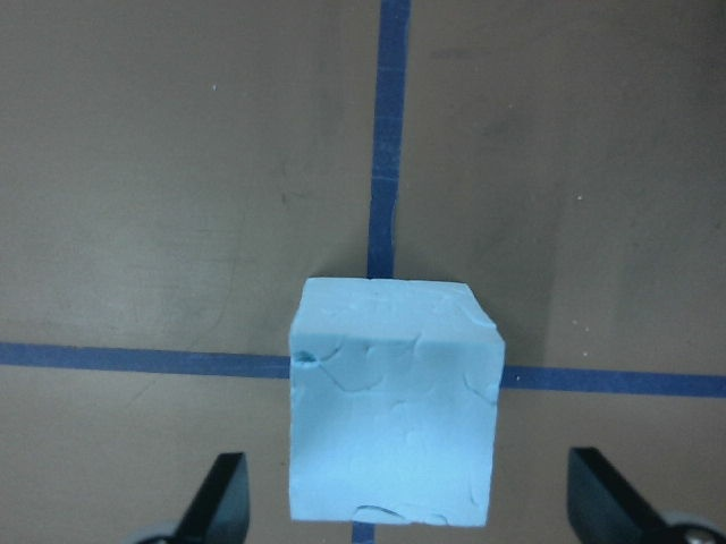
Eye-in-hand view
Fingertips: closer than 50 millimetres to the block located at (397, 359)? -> yes
